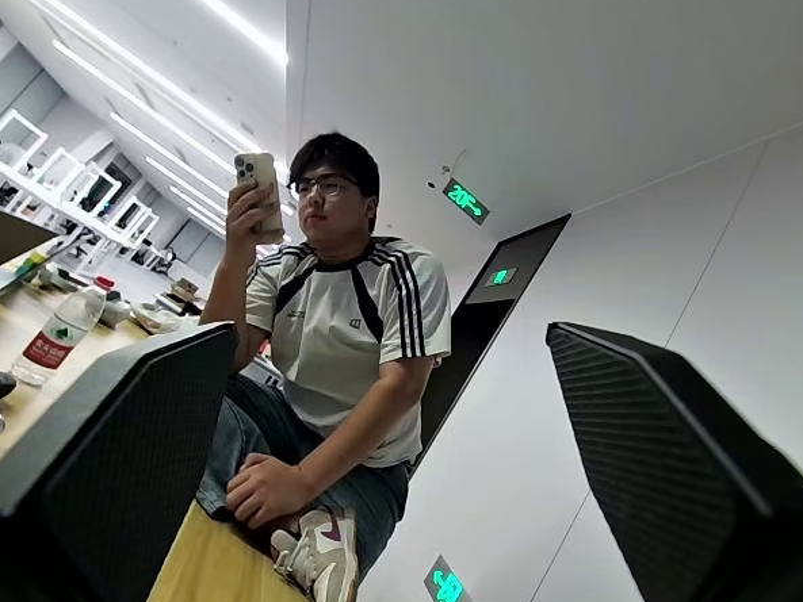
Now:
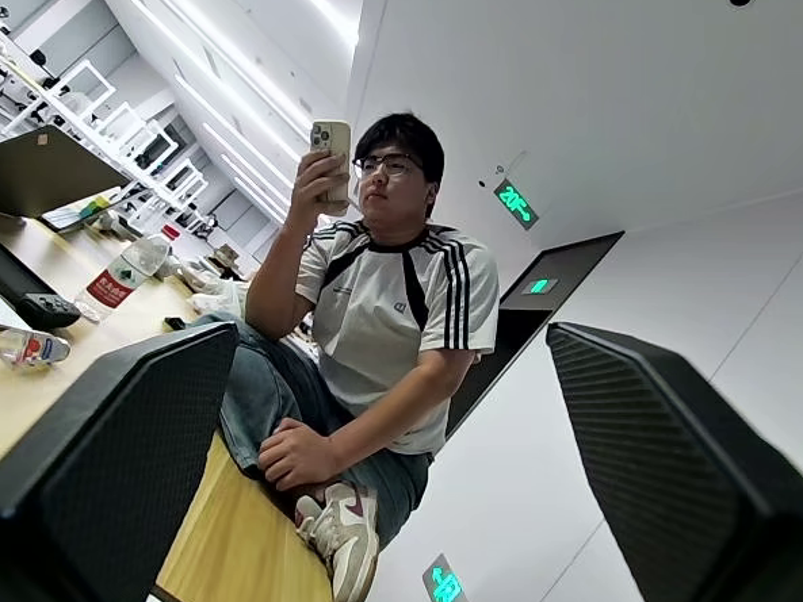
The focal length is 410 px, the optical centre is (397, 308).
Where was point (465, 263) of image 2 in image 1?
[412, 271]
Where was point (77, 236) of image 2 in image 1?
[15, 296]
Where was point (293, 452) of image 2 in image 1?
[261, 487]
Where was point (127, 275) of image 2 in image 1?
[64, 333]
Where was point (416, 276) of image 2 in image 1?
[367, 290]
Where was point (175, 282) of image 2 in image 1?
[129, 326]
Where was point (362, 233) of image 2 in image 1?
[309, 254]
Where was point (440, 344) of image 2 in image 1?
[398, 354]
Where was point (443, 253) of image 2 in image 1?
[389, 264]
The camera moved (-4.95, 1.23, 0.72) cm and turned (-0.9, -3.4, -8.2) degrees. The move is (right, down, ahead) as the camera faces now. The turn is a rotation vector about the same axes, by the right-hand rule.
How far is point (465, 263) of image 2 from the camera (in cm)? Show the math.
Same point in image 1: (412, 271)
Lens distortion: small
Without the rotation = (412, 271) rotated by (0.9, 3.4, 8.2) degrees = (442, 269)
Disparity in x = 442 - 465 = -23 px
Pixels from centre = 442 - 397 = 45 px
Depth = (focal length * move right - pixels from centre * move ahead) / disparity = (410 * (-4.95) - 45 * 0.72) / (-23) = (-2029.5 - 32.4) / (-23) = -2061.9 / (-23) = 89.6 cm
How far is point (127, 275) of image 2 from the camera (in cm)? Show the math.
Same point in image 1: (64, 333)
Lens distortion: small
Without the rotation = (64, 333) rotated by (0.9, 3.4, 8.2) degrees = (103, 282)
Disparity in x = 103 - 127 = -24 px
Pixels from centre = 103 - 397 = -294 px
Depth = (focal length * move right - pixels from centre * move ahead) / disparity = (410 * (-4.95) - (-294) * 0.72) / (-24) = (-2029.5 - (-211.68)) / (-24) = -1817.82 / (-24) = 75.7 cm
